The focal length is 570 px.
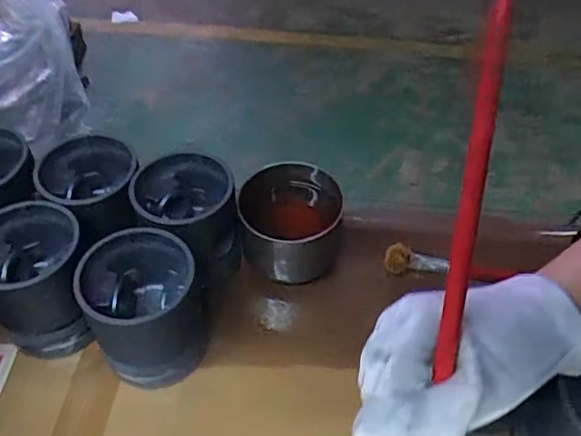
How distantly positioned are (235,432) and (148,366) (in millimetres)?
95

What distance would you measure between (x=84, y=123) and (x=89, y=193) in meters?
1.86

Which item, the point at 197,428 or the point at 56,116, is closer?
the point at 197,428

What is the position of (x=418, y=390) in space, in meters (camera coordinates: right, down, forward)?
(0.061, 0.082, 0.272)

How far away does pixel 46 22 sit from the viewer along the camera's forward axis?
2143mm

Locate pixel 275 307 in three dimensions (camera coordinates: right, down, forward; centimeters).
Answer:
(-1.5, 8.9, 57.0)

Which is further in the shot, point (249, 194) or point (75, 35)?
point (75, 35)

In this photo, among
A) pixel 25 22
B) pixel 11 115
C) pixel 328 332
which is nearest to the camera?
pixel 328 332

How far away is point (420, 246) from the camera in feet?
2.02

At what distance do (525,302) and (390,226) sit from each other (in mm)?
331

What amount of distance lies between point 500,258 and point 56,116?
6.034 ft

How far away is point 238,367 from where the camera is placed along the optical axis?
1.678 feet

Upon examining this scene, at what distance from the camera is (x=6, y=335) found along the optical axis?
52.4 cm

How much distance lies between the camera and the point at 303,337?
0.55m

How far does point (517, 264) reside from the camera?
2.004ft

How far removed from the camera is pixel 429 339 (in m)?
0.27

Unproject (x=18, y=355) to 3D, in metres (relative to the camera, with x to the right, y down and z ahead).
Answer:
(-0.244, 0.123, 0.512)

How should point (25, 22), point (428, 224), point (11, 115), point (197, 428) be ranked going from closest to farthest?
1. point (197, 428)
2. point (428, 224)
3. point (11, 115)
4. point (25, 22)

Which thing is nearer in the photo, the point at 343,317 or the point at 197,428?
the point at 197,428

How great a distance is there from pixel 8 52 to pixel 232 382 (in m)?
1.85

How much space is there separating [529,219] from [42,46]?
1.97 metres

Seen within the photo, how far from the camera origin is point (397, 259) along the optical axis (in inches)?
22.78

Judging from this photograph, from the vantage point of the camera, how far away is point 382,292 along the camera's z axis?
22.62 inches
